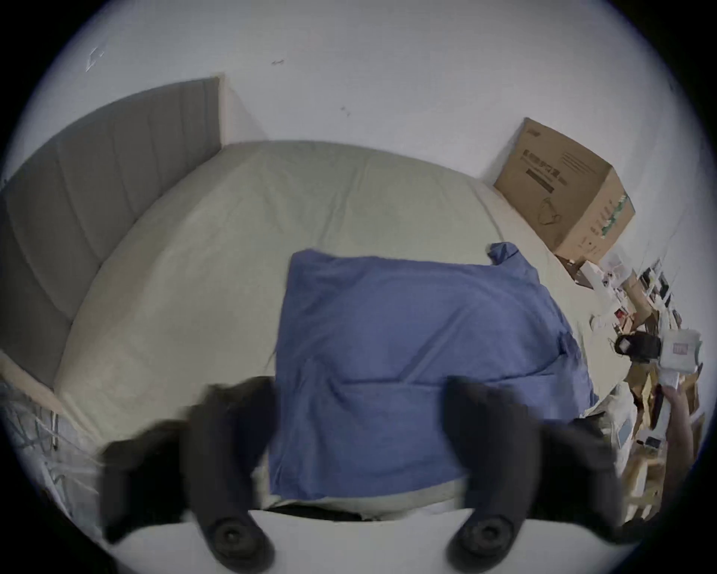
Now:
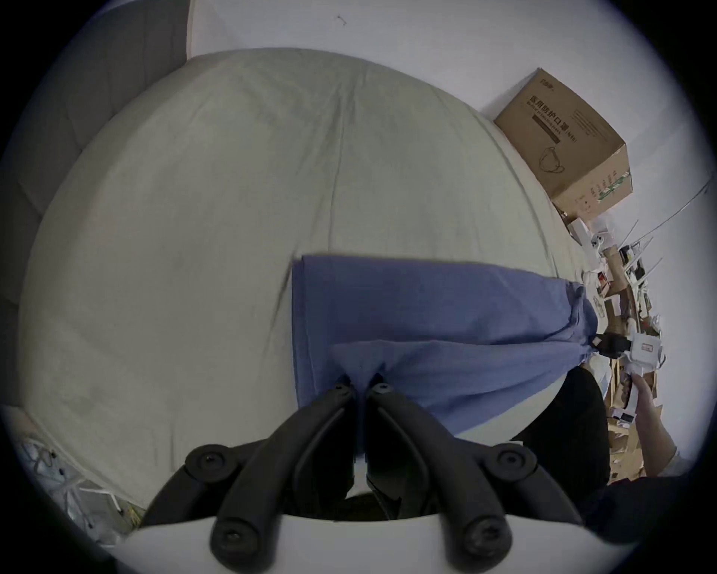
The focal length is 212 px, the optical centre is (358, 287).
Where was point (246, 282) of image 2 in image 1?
[254, 347]
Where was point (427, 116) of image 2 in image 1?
[414, 203]
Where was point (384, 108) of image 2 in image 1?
[372, 205]
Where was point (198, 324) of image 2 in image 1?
[223, 367]
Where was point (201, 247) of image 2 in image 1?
[230, 323]
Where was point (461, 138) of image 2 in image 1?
[445, 218]
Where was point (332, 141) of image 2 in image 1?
[322, 247]
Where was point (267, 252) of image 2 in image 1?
[268, 330]
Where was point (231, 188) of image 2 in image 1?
[250, 286]
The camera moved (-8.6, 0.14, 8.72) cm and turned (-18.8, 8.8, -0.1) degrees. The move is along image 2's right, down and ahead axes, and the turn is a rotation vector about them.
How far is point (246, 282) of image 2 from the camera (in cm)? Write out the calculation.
Match in image 1: (254, 347)
Lens distortion: too large to triangulate
Estimated depth ~ 14.6 cm
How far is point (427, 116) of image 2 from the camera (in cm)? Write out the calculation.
Match in image 1: (414, 203)
Lens distortion: too large to triangulate
Estimated depth ~ 38.0 cm
